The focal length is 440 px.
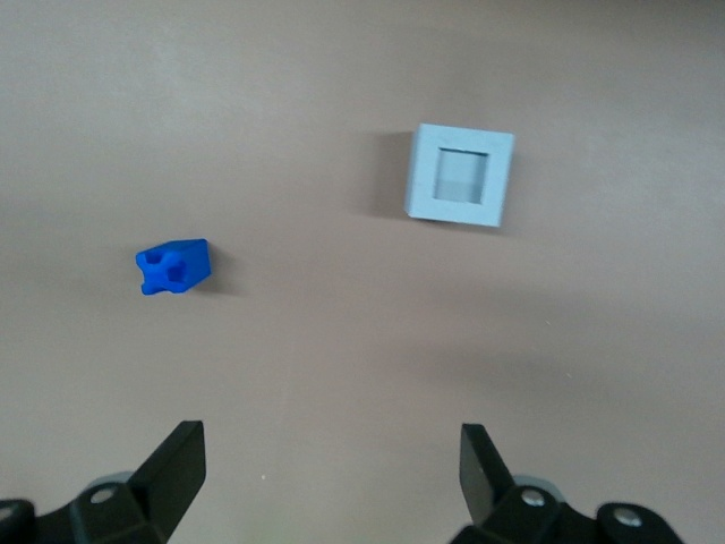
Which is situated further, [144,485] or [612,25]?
[612,25]

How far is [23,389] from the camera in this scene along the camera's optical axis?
0.564 metres

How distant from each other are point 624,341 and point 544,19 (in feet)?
1.304

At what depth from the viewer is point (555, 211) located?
51.5 cm

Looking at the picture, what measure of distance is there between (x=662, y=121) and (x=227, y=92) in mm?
493

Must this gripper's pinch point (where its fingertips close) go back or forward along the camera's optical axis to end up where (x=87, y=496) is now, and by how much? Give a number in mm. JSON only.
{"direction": "back", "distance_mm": 63}

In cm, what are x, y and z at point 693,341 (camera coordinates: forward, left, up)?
(55.6, -42.0, -8.9)

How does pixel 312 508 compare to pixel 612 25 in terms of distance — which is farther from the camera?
pixel 312 508

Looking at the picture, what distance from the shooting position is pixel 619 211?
20.32 inches

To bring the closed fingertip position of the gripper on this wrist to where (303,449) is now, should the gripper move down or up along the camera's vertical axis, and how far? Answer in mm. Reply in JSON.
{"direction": "down", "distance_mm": 185}

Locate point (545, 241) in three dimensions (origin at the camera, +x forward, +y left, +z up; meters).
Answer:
(0.524, -0.214, 0.037)

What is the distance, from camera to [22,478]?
0.595m

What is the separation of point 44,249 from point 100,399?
0.667 feet

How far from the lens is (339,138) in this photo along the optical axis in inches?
19.45

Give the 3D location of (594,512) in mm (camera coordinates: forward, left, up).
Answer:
(613, -321, -341)

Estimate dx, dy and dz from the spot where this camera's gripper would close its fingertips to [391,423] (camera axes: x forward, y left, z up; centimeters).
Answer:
(42.5, -4.1, -14.7)

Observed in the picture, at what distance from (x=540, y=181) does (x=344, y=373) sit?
1.098 feet

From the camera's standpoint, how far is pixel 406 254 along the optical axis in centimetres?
52.6

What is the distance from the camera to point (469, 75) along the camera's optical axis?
18.89 inches

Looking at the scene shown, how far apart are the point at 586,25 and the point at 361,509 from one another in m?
0.665

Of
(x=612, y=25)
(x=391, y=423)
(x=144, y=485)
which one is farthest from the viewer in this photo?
(x=391, y=423)

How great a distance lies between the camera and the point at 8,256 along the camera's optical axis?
52.3cm

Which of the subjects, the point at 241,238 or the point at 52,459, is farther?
the point at 52,459

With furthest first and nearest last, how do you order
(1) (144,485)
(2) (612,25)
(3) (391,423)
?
(3) (391,423), (2) (612,25), (1) (144,485)

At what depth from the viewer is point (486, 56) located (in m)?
0.475

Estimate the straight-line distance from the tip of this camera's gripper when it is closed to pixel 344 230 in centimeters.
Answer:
37.8

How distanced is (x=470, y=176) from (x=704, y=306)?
1.203 feet
